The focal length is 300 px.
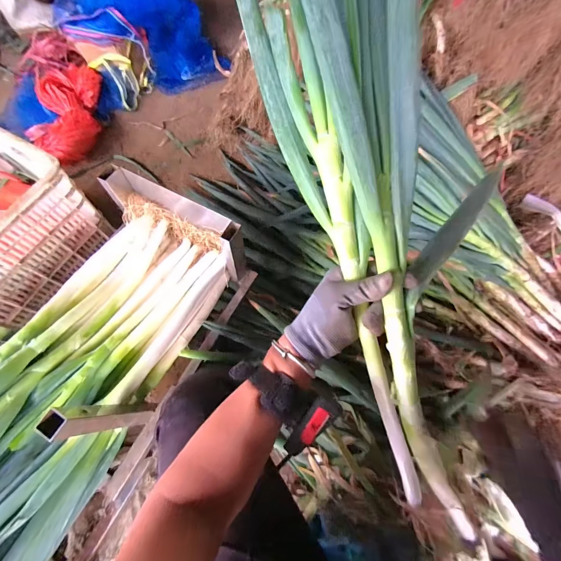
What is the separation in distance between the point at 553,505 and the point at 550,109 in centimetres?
81.4

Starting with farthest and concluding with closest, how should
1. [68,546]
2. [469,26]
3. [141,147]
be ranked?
1. [141,147]
2. [469,26]
3. [68,546]

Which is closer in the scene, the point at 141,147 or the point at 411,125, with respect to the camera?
the point at 411,125

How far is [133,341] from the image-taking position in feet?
1.760

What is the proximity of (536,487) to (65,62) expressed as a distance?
64.50 inches

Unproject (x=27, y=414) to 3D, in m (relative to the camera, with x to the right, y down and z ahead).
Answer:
(-0.376, 0.199, 0.439)

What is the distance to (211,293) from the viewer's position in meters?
0.605

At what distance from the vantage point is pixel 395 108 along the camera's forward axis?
26.2 centimetres

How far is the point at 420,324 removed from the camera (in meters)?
0.706

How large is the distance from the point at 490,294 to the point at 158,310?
78.4 centimetres

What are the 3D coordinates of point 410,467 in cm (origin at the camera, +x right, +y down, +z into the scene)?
(15.5, 22.3, 35.3)

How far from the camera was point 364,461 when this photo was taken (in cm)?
53.8

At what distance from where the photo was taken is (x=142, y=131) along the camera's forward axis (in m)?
1.026

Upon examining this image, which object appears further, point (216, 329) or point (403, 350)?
point (216, 329)

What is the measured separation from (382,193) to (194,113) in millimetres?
1008

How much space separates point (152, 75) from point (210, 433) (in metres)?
1.219

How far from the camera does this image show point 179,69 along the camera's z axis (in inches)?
41.73

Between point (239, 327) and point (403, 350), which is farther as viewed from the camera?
point (239, 327)

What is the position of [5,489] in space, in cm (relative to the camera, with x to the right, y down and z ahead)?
(-37.5, 28.5, 40.3)

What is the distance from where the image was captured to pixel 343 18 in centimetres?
23.0

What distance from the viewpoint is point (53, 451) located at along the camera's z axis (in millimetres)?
429

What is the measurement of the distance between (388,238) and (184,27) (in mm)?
1176

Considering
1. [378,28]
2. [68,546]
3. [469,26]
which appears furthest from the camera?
[469,26]
